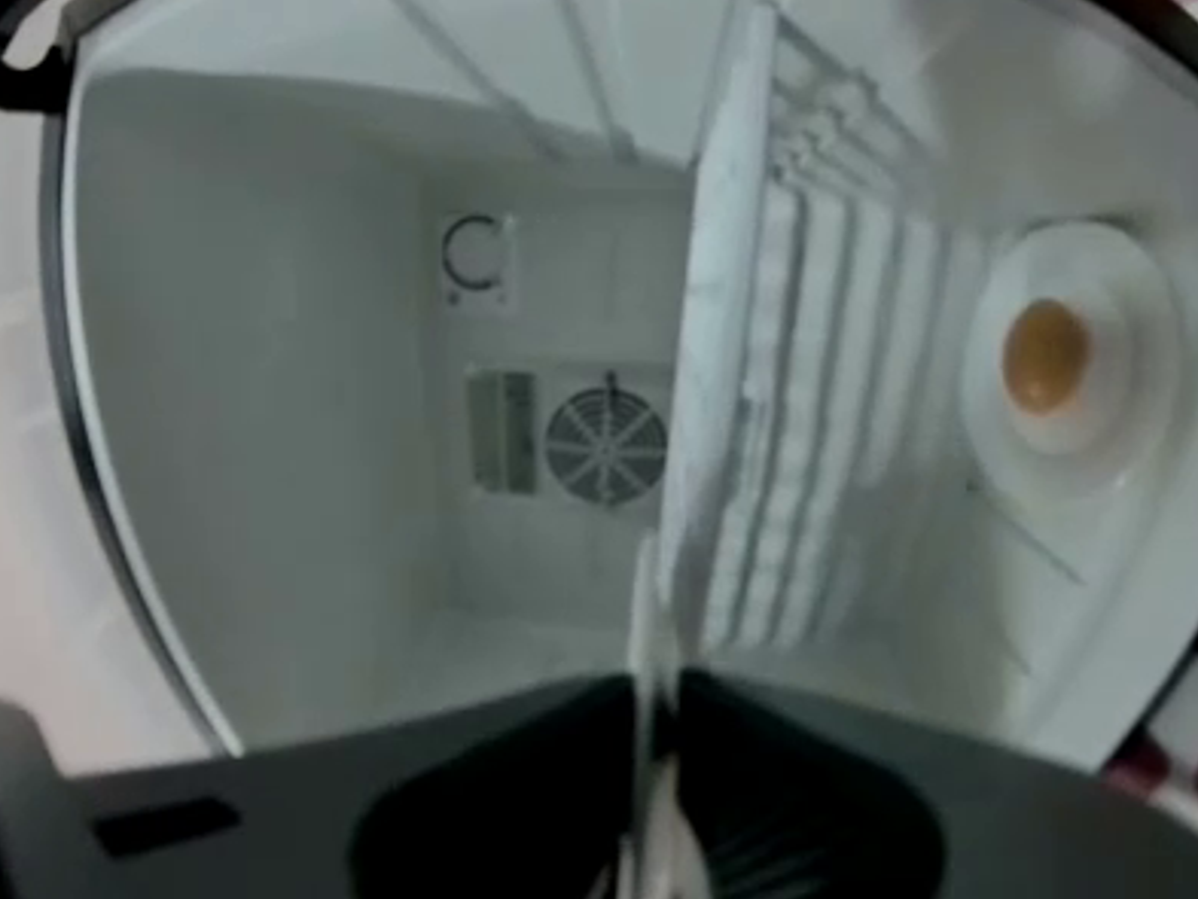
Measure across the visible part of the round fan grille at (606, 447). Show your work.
Physical span ≈ 7.9 cm
Edge pixels: (565, 489), (647, 407)
Span in the image = sqrt((647 - 565)^2 + (489 - 407)^2) = 116 px
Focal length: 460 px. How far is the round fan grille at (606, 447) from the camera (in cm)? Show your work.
Distance = focal length * physical span / span in the image = 460 * 7.9 / 116 = 31.3 cm
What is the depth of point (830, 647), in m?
0.359
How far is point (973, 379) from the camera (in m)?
0.251
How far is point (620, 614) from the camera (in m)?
0.356
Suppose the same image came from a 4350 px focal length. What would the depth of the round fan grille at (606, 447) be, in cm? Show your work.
Distance = focal length * physical span / span in the image = 4350 * 7.9 / 116 = 296.2 cm
